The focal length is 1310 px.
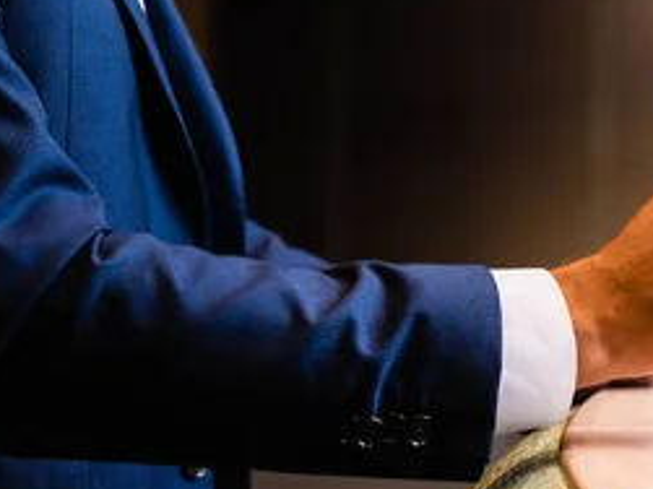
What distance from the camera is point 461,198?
511 cm

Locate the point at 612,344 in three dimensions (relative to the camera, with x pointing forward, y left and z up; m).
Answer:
(0.70, -0.15, -0.05)

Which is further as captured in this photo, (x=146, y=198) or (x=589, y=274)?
(x=146, y=198)

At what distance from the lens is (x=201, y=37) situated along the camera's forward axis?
188 inches

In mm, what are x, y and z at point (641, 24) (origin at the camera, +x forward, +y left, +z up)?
(4931, -1207, 841)

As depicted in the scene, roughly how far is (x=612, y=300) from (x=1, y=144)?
327 millimetres

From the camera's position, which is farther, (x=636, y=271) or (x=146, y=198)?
(x=146, y=198)

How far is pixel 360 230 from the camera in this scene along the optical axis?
5.07 m

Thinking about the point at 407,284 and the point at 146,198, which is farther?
the point at 146,198

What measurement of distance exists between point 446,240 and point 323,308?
4495mm

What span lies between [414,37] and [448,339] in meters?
4.42

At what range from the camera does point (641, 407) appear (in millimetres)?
784

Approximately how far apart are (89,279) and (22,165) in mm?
64

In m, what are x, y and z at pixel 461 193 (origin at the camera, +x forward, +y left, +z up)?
(5.12, -0.53, 0.20)

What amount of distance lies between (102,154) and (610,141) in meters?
4.40

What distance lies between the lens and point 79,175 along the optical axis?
0.68 m

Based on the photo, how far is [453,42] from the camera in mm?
5015

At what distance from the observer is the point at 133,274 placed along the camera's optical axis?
646 millimetres

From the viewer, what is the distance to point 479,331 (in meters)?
0.66

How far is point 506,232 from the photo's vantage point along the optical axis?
5.11 m

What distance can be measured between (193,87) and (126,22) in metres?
0.09
